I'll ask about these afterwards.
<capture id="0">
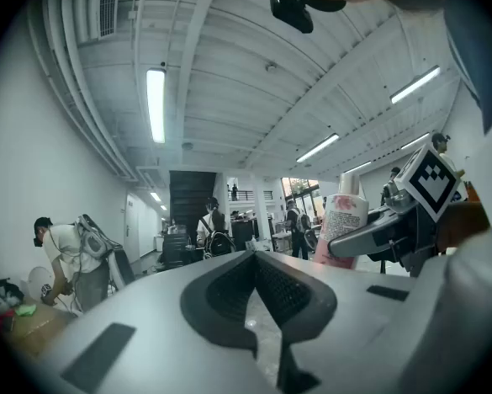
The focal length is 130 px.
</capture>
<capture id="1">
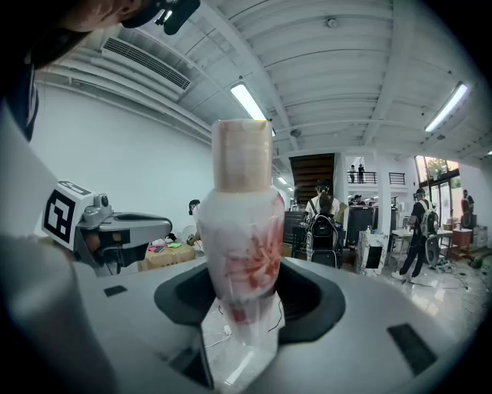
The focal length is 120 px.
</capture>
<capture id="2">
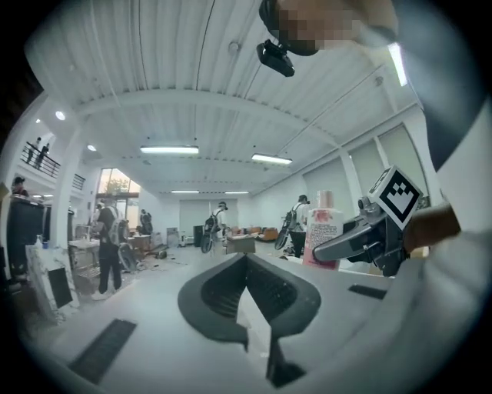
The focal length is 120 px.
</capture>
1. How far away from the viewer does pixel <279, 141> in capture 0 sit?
2.83 metres.
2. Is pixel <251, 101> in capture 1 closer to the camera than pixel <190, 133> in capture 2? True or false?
True.
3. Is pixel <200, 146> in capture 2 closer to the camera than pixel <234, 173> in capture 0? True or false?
True.
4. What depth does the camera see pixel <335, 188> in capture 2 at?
3.03 metres.
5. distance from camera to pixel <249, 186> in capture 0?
5.16 metres.
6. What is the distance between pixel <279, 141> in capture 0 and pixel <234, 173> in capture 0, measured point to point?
1.56 metres.
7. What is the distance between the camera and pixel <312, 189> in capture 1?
3.82 metres.
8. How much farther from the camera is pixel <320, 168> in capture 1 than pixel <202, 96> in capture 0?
1.77 metres.
